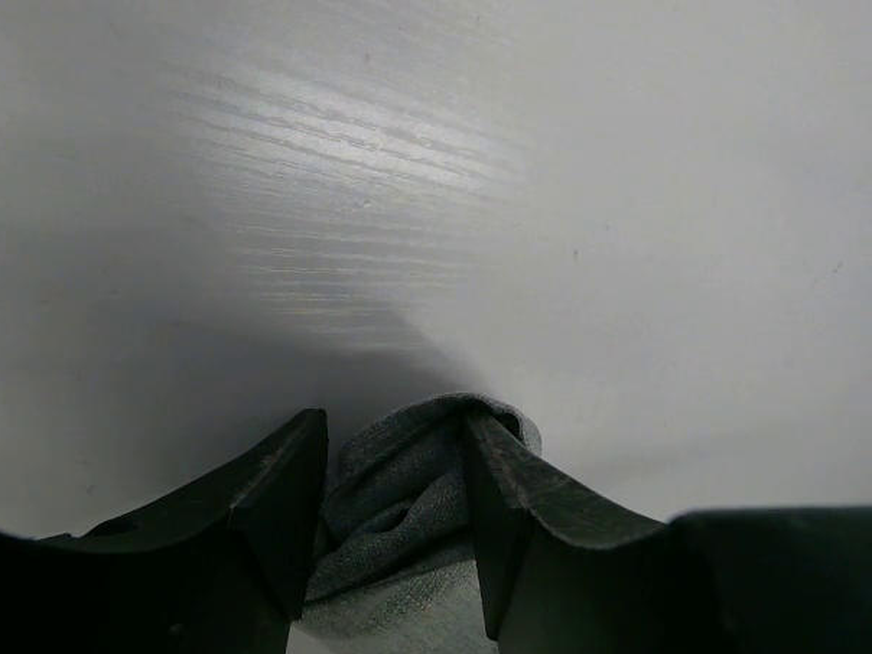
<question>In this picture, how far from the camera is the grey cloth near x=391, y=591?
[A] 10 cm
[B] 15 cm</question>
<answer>[B] 15 cm</answer>
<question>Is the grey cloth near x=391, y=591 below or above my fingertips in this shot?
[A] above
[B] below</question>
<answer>[B] below</answer>
